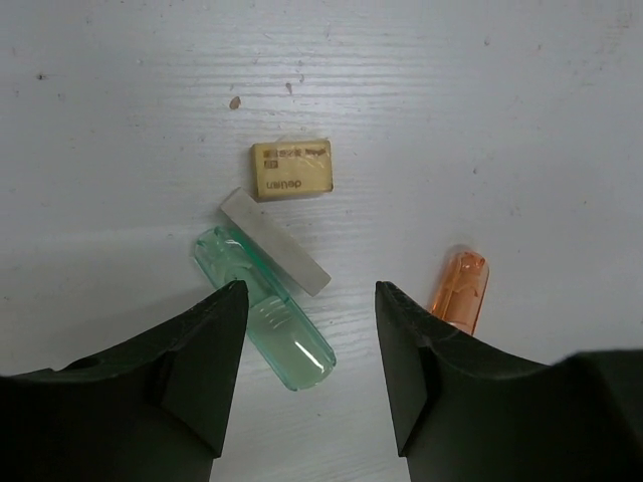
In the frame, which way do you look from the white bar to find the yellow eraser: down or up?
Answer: up
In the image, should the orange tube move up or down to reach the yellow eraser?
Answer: up
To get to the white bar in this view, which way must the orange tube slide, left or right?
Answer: left
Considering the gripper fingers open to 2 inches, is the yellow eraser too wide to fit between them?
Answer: no
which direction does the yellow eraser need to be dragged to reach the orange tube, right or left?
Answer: right
